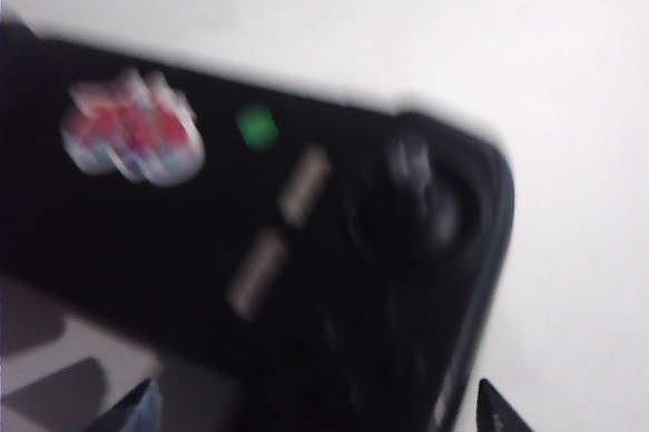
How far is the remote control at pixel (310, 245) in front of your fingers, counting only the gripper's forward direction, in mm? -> roughly 31 mm
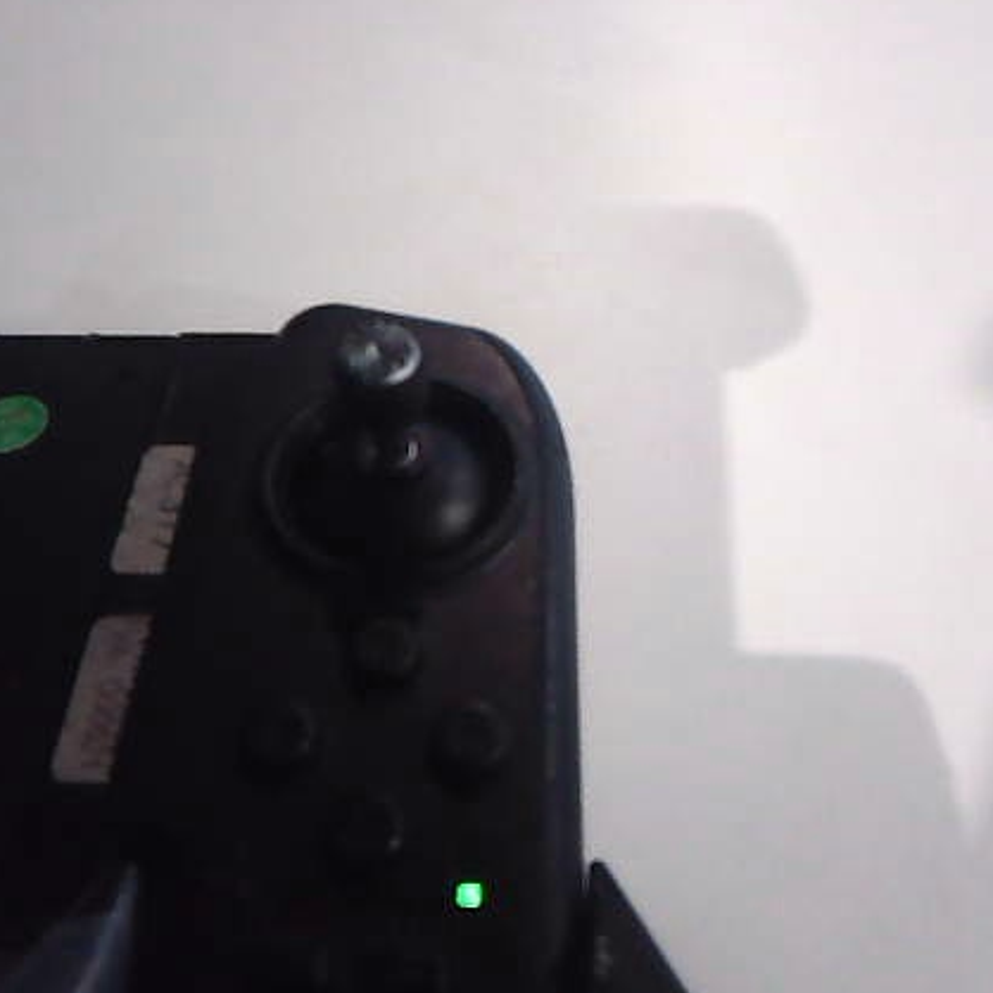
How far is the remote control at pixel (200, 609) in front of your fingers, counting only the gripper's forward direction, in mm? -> roughly 25 mm
